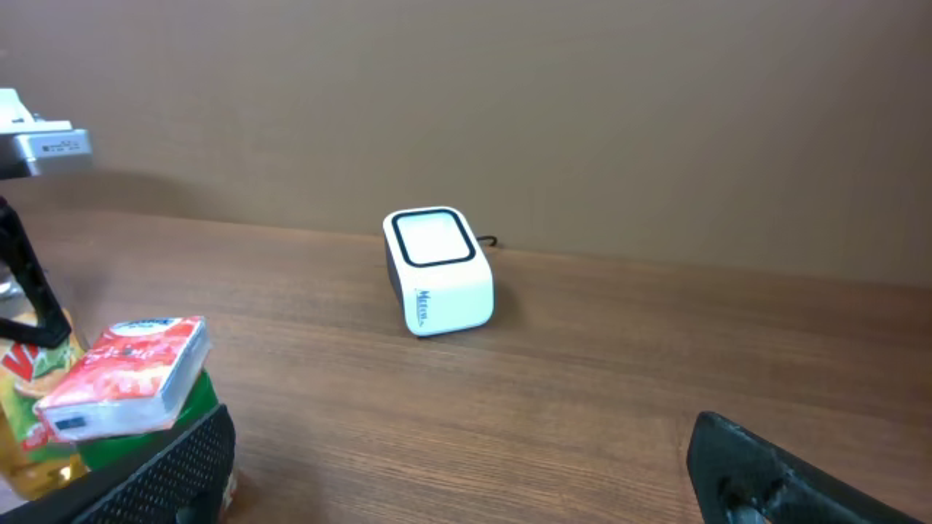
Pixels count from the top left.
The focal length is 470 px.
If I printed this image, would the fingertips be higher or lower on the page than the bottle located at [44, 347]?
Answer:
Lower
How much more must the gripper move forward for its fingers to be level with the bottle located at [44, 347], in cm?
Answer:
Approx. 14.6 centimetres
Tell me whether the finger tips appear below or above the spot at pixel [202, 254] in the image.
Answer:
Below
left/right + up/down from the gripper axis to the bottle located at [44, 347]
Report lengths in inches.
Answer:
Left 9.3 inches, down 3.2 inches
